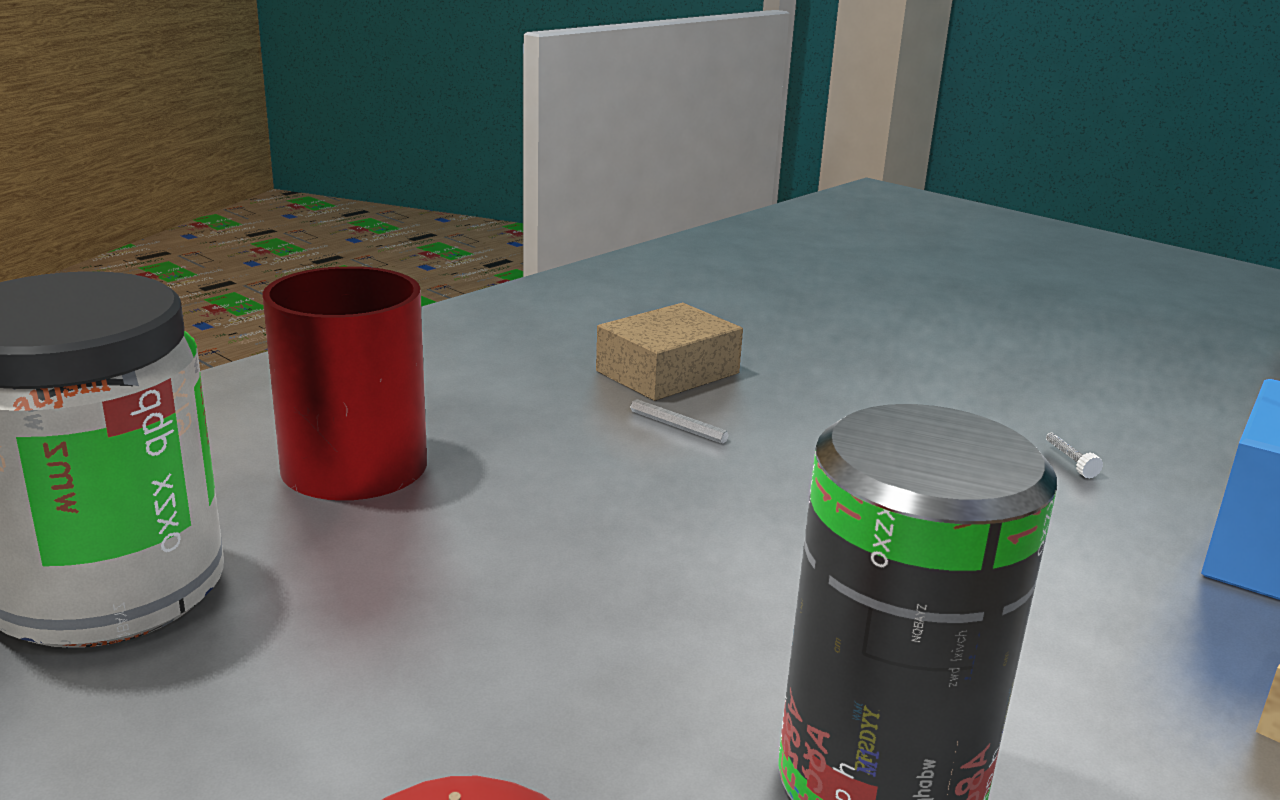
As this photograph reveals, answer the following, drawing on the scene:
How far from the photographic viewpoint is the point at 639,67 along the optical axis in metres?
2.16

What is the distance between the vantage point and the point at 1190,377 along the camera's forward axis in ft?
2.29

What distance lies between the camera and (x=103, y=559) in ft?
1.31

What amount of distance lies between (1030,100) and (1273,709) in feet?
11.25

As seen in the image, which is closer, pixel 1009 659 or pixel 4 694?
pixel 1009 659

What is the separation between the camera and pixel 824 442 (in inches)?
12.79

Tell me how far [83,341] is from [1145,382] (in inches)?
22.66

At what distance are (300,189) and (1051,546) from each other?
4332 mm

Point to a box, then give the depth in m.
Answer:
(668,350), 0.625 m

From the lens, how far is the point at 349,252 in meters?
3.83

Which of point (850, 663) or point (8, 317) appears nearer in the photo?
point (850, 663)

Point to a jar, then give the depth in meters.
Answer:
[101,461], 0.386 meters

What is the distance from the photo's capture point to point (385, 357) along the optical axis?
50.1cm

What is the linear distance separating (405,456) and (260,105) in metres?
4.20

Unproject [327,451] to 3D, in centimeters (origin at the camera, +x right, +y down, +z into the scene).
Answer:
(-13.9, 2.3, 51.0)

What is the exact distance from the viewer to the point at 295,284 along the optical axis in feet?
1.74

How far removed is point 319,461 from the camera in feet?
1.68

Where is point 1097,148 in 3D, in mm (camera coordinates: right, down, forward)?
(1398, -768, 3512)

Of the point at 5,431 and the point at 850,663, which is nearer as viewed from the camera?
the point at 850,663
